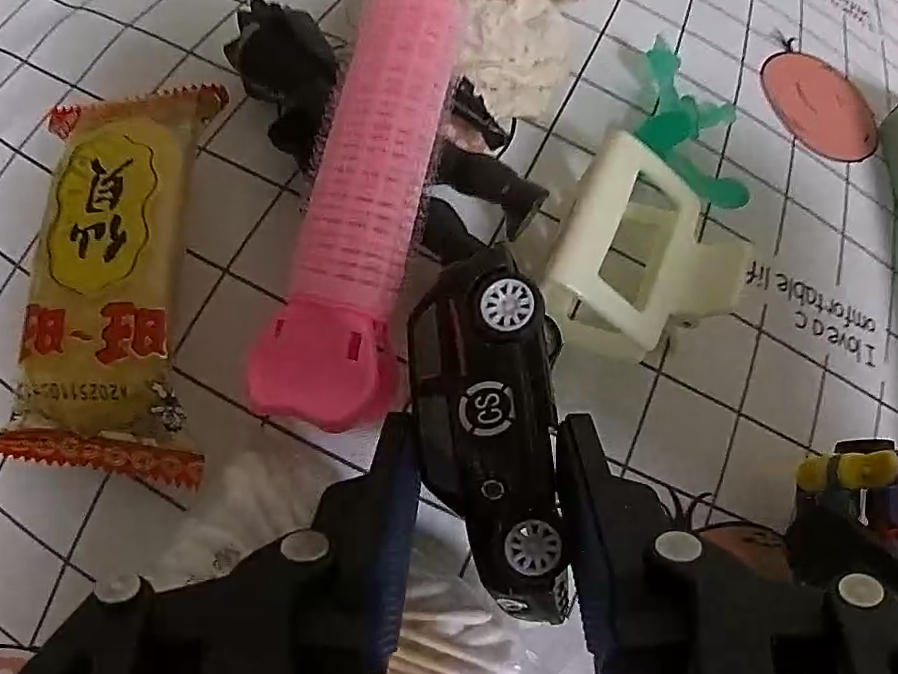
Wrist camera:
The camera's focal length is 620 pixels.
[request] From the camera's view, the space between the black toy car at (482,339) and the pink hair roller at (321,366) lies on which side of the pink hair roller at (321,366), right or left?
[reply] right
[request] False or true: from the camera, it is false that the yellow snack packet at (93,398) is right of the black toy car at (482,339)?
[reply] true
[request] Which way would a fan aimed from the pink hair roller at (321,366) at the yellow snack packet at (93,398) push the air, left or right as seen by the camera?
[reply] left
